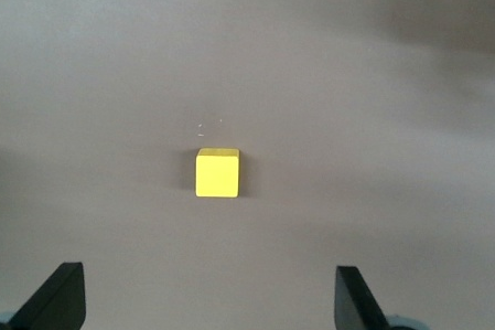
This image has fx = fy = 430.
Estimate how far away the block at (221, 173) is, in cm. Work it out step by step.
True size: about 5.3 cm
Edges: (194, 173), (239, 173)
Apparent size = 239 - 194 = 45 px
Depth = focal length * true size / apparent size = 430 * 5.3 / 45 = 50.6 cm
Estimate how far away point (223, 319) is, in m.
0.58
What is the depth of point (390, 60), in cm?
52.7
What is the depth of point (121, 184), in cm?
55.5
